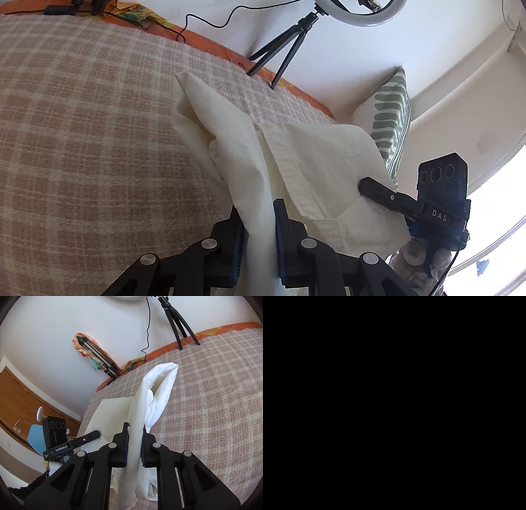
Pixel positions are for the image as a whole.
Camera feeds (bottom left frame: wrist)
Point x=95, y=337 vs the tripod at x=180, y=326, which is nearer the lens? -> the tripod at x=180, y=326
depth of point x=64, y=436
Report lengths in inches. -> about 8.8 inches
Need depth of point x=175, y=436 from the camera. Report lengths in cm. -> about 16.4 centimeters
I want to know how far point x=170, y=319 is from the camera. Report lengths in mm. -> about 226 millimeters
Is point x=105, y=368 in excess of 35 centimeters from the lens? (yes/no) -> yes
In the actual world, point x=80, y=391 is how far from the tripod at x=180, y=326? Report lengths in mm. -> about 953 millimeters
